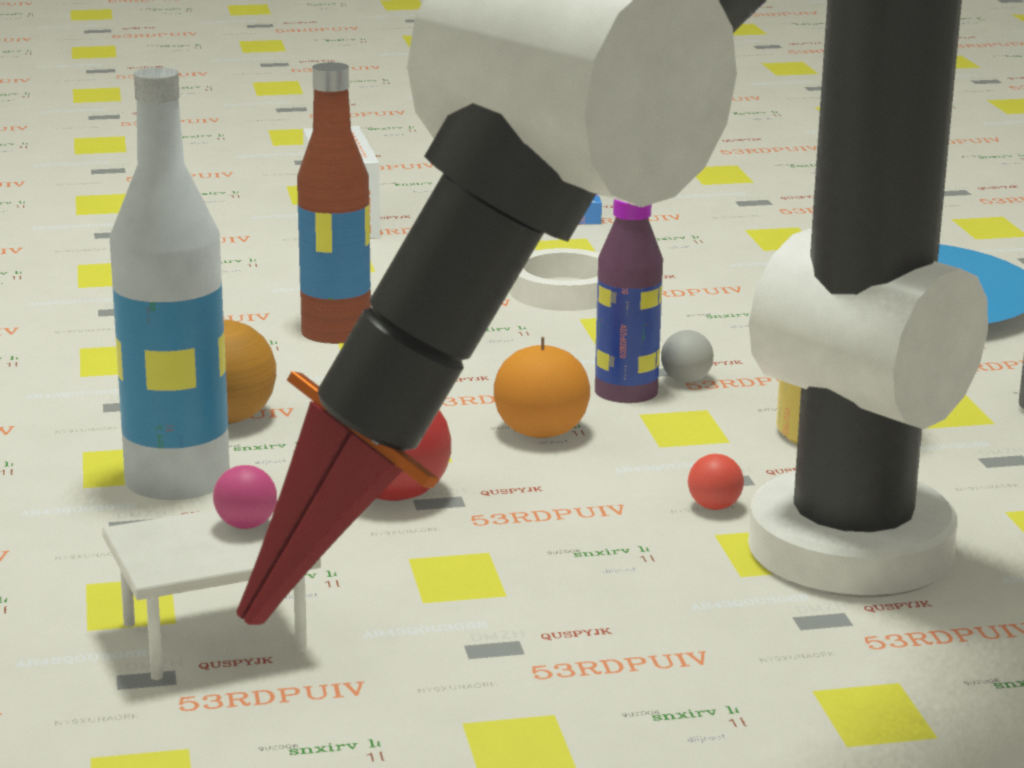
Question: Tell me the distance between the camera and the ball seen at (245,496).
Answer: approximately 133 centimeters

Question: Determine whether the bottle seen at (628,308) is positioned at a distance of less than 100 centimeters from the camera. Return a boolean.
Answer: false

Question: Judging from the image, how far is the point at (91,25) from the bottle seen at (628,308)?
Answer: approximately 144 centimeters

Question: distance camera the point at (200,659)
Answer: approximately 133 centimeters

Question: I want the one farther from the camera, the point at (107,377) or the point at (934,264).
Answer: the point at (107,377)

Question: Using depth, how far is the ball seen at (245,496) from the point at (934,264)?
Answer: approximately 46 centimeters

